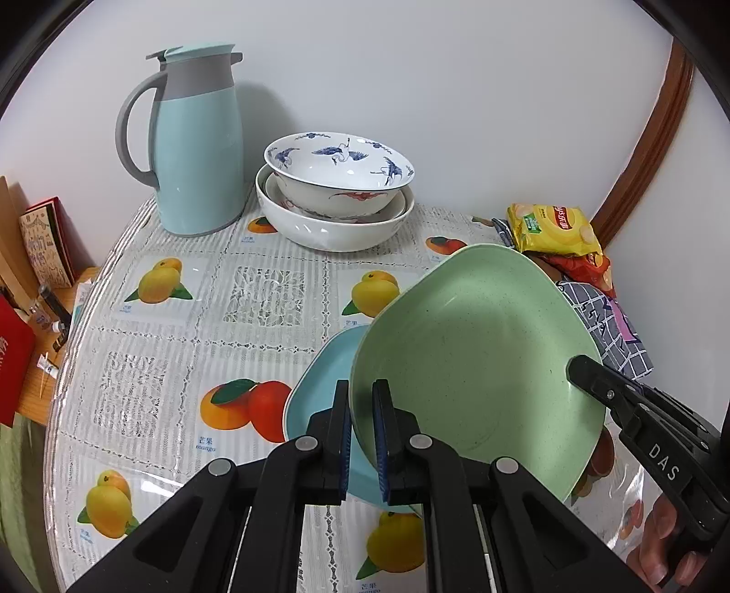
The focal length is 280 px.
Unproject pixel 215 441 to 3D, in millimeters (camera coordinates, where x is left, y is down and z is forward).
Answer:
(114, 97, 184)

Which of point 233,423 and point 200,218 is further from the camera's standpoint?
point 200,218

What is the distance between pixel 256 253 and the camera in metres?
0.303

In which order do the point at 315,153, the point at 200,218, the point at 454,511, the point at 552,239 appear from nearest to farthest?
the point at 454,511
the point at 200,218
the point at 315,153
the point at 552,239

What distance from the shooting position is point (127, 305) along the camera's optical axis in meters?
0.225

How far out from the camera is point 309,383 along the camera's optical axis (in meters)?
0.208

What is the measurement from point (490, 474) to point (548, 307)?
12.5 cm

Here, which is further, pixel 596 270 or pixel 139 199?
pixel 596 270

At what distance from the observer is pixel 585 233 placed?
363 mm

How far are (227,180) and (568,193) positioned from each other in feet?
2.166

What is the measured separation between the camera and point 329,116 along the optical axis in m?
0.329

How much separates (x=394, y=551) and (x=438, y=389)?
0.488 ft

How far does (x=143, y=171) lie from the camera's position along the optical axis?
23.0 centimetres

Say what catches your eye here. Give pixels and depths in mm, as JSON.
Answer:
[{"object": "pale blue jug", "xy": [196, 146], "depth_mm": 219}, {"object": "light blue plate", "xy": [320, 388], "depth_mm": 214}, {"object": "table", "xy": [192, 319], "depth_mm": 237}]

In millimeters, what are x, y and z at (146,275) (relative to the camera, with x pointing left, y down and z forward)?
(246, -49, 251)

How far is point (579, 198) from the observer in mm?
464

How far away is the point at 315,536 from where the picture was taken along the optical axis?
15.9 cm

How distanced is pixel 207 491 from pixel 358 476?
15.4cm
